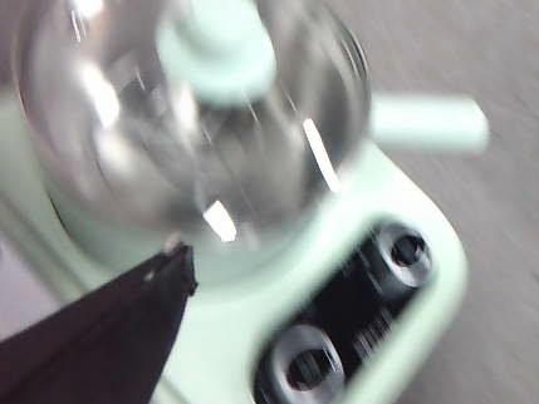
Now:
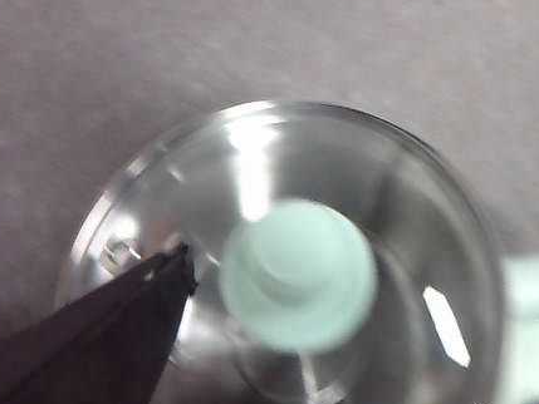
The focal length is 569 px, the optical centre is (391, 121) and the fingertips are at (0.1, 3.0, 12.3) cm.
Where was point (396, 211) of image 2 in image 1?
[295, 59]
